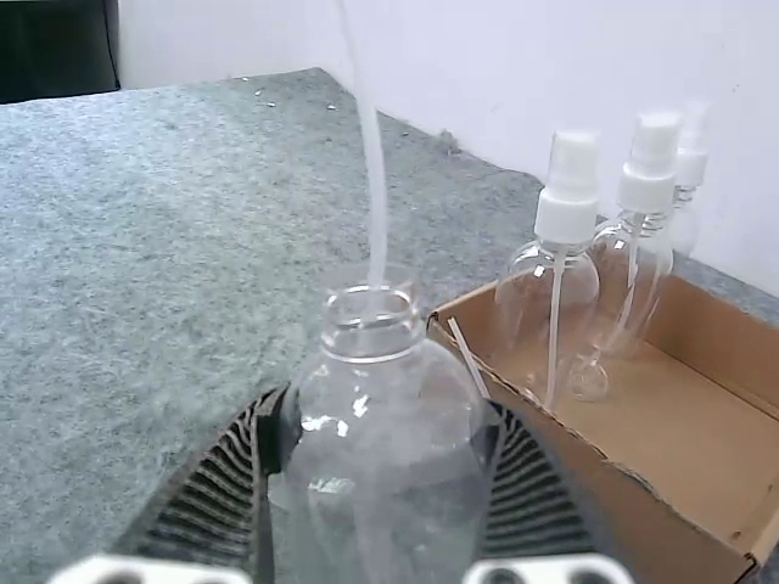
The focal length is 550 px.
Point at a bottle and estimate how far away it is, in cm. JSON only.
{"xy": [548, 288], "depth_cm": 23.2}
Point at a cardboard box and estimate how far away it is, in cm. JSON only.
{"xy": [674, 455], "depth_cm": 27.9}
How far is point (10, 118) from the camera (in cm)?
51.3
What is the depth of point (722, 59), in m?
0.395
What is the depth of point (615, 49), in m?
0.446
